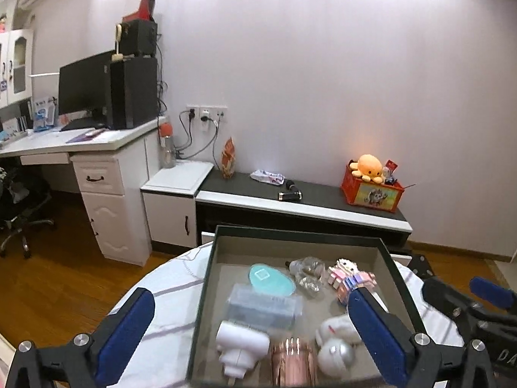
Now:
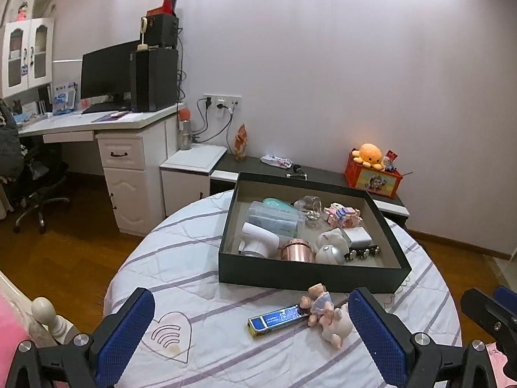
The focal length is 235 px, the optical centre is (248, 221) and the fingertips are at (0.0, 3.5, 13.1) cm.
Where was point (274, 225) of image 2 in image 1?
[263, 318]
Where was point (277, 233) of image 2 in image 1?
[267, 330]
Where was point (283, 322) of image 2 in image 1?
out of view
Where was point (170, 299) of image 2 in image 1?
out of view
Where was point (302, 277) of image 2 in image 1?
out of view
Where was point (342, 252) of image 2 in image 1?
[353, 347]
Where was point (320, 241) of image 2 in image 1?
[324, 333]
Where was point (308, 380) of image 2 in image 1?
out of view
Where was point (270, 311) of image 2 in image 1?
out of view
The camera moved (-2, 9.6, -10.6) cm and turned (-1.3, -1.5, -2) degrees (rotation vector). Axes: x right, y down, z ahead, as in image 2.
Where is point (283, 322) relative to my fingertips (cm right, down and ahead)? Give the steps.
In image 1: out of view, so can't triangulate
Depth ≈ 25.5 cm
Right of the camera ≈ 4.1 cm
Down from the camera ≈ 11.8 cm
Offset = (right, down, depth) - fingertips = (4.1, 11.8, 25.5) - (0.0, 3.5, 13.1) = (4.1, 8.3, 12.4) cm
Between the fingers? no
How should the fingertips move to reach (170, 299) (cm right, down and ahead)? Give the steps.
In image 1: out of view, so can't triangulate
Depth ≈ 27.2 cm
Right of the camera ≈ -9.8 cm
Down from the camera ≈ 9.8 cm
Offset = (right, down, depth) - fingertips = (-9.8, 9.8, 27.2) - (0.0, 3.5, 13.1) = (-9.8, 6.3, 14.1) cm
Between the fingers? no
